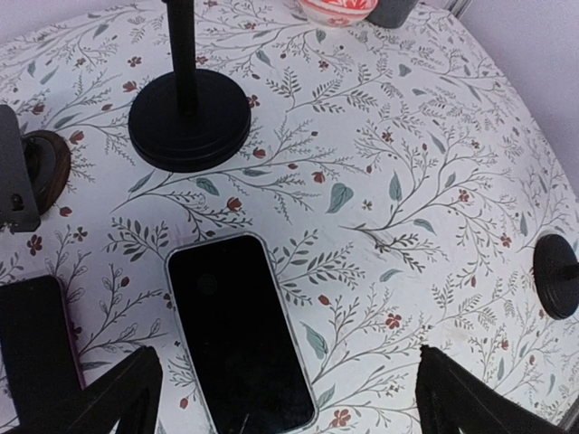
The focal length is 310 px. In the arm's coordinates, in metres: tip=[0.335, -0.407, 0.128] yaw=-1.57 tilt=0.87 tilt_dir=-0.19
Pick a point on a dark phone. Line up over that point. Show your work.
Dark phone: at (246, 362)
Spot straight below the gripper: (252, 353)
Gap right in the image ≈ -0.003 m
Gap up in the image ≈ -0.007 m
Image right, in the arm's axes = (cos(yaw), sin(yaw)) = (cos(-1.57), sin(-1.57)) = (0.001, -1.000)
Image up, in the arm's axes = (-sin(yaw), cos(yaw)) = (1.000, 0.001)
Move = gap right × image right + gap up × image up = -0.003 × (0.001, -1.000) + (-0.007) × (1.000, 0.001) = (-0.007, 0.003) m
New position = tip + move = (0.335, -0.407) + (-0.007, 0.003) = (0.328, -0.404) m
Distance to move = √((-0.007)² + 0.003²) = 0.008 m
Lined up before moving (within 0.02 m)? 0.008 < 0.02, so yes
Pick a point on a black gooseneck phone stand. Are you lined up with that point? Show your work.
Black gooseneck phone stand: at (190, 117)
Spot straight below the gripper: (252, 353)
Gap right in the image ≈ -0.061 m
Gap up in the image ≈ 0.182 m
Image right, in the arm's axes = (cos(yaw), sin(yaw)) = (cos(-1.57), sin(-1.57)) = (0.001, -1.000)
Image up, in the arm's axes = (-sin(yaw), cos(yaw)) = (1.000, 0.001)
Move = gap right × image right + gap up × image up = -0.061 × (0.001, -1.000) + 0.182 × (1.000, 0.001) = (0.182, 0.061) m
New position = tip + move = (0.335, -0.407) + (0.182, 0.061) = (0.517, -0.346) m
Distance to move = √(0.182² + 0.061²) = 0.192 m
Lined up (within 0.02 m)? 0.192 ≥ 0.02, so no
